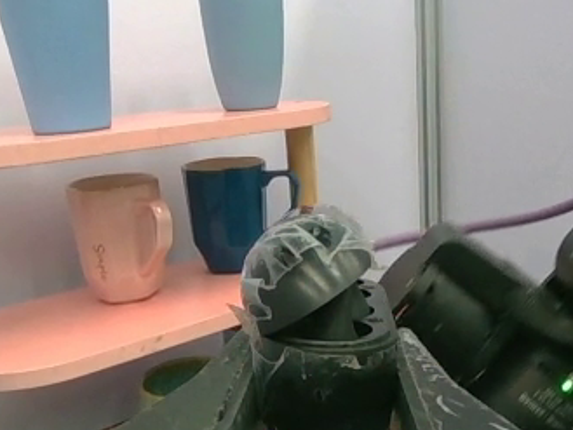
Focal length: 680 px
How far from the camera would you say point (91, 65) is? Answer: 53.7 centimeters
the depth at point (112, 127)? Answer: 57.0 centimeters
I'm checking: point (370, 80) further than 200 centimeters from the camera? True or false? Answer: false
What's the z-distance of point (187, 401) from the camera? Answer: 9.8 centimeters
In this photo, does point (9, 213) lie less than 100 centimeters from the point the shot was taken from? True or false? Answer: true
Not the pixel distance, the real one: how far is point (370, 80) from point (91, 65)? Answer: 54.1 centimeters
